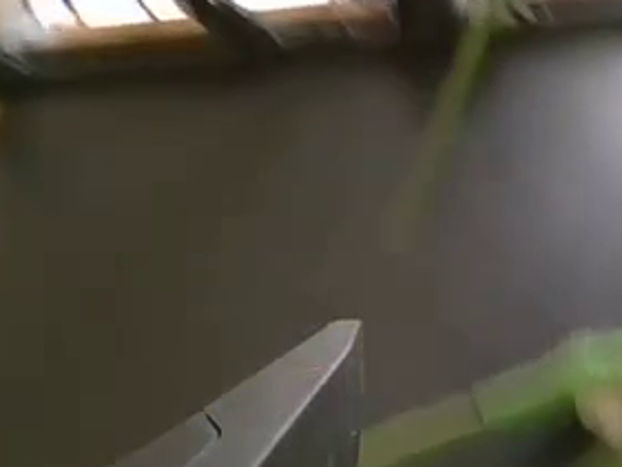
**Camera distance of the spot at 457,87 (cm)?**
52.3 cm

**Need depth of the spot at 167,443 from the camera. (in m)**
0.071 m

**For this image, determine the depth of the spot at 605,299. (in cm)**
31.6 cm

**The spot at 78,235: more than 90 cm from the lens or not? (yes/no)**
no

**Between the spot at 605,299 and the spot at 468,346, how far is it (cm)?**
7.0 cm

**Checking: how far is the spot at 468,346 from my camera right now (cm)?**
30.9 cm

